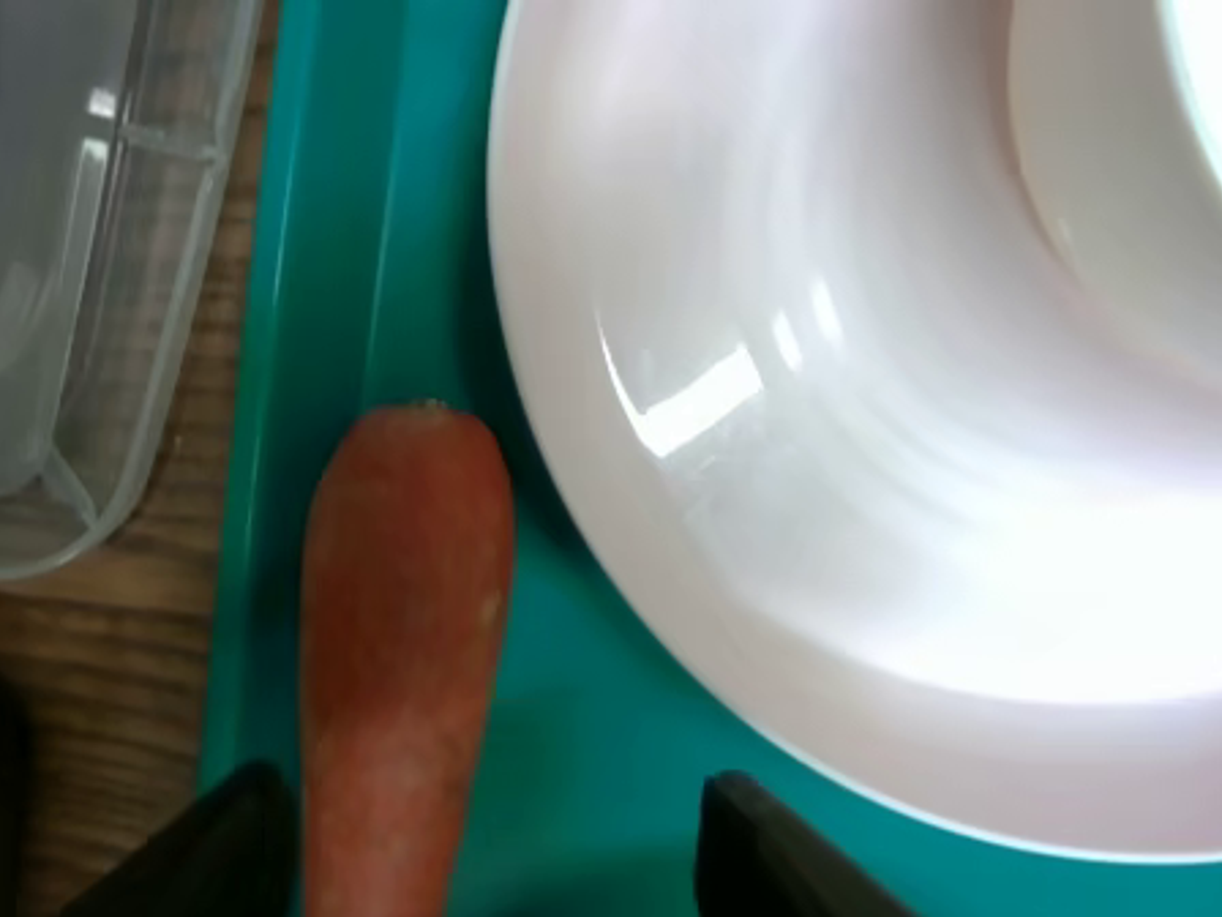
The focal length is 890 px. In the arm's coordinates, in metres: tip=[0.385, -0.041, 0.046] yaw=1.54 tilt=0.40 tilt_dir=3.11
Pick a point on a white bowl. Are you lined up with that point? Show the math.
White bowl: at (1190, 99)
Spot straight below the gripper: (493, 719)
Gap right in the image ≈ 0.102 m
Gap up in the image ≈ 0.090 m
Image right, in the arm's axes = (cos(yaw), sin(yaw)) = (cos(1.54), sin(1.54)) = (0.031, 1.000)
Image up, in the arm's axes = (-sin(yaw), cos(yaw)) = (-1.000, 0.031)
Move = gap right × image right + gap up × image up = 0.102 × (0.031, 1.000) + 0.090 × (-1.000, 0.031) = (-0.087, 0.105) m
Goal = tip + move = (0.385, -0.041) + (-0.087, 0.105) = (0.298, 0.064) m
Length of the move = √((-0.087)² + 0.105²) = 0.136 m
Lined up (within 0.02 m)? 0.136 ≥ 0.02, so no
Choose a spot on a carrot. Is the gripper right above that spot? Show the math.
Carrot: at (407, 549)
Spot straight below the gripper: (493, 719)
Gap right in the image ≈ -0.011 m
Gap up in the image ≈ 0.026 m
Image right, in the arm's axes = (cos(yaw), sin(yaw)) = (cos(1.54), sin(1.54)) = (0.031, 1.000)
Image up, in the arm's axes = (-sin(yaw), cos(yaw)) = (-1.000, 0.031)
Move = gap right × image right + gap up × image up = -0.011 × (0.031, 1.000) + 0.026 × (-1.000, 0.031) = (-0.026, -0.010) m
Goal = tip + move = (0.385, -0.041) + (-0.026, -0.010) = (0.359, -0.051) m
Length of the move = √((-0.026)² + (-0.010)²) = 0.028 m
Lined up (within 0.02 m)? 0.028 ≥ 0.02, so no
